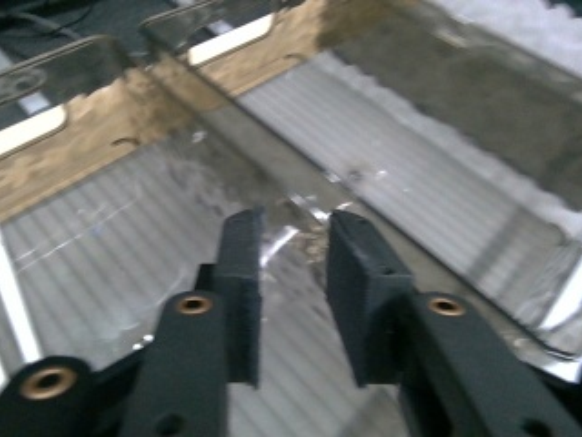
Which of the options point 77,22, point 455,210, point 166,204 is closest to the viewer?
point 166,204

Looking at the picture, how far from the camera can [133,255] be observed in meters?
0.219

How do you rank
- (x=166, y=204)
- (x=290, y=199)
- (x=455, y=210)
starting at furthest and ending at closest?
(x=455, y=210) → (x=166, y=204) → (x=290, y=199)

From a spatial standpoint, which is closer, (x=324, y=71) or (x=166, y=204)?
(x=166, y=204)

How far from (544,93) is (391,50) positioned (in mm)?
105

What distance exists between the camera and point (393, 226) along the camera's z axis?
0.164 m

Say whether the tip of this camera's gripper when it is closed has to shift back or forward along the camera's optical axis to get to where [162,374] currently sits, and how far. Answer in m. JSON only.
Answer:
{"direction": "back", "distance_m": 0.061}

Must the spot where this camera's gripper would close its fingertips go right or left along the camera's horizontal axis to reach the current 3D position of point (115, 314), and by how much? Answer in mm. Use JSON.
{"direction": "left", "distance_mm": 93}

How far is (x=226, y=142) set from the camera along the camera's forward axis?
18.0cm

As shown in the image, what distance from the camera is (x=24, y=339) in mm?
186

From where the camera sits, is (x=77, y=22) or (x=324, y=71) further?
(x=77, y=22)

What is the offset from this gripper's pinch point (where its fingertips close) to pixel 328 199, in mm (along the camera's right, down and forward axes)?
(16, -16, 63)

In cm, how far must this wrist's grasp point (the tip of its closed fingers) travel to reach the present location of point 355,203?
6.3

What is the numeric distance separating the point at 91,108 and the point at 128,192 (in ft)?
0.177

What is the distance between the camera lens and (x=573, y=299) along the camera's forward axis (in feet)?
0.819

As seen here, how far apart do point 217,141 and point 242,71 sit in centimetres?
14.7

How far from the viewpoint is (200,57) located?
27.3cm

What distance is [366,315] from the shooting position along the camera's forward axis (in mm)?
80

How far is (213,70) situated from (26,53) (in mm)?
1391

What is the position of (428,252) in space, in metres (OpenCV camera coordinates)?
(0.053, 0.013, 0.159)

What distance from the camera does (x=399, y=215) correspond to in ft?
0.871

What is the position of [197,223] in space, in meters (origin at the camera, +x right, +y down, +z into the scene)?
(-0.057, 0.003, 0.237)

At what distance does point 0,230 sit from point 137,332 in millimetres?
104

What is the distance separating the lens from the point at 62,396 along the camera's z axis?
0.052 meters

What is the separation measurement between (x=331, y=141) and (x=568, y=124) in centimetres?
14.2

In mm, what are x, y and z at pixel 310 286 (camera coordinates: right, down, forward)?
(9, 35, 207)

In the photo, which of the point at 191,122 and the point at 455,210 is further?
the point at 455,210
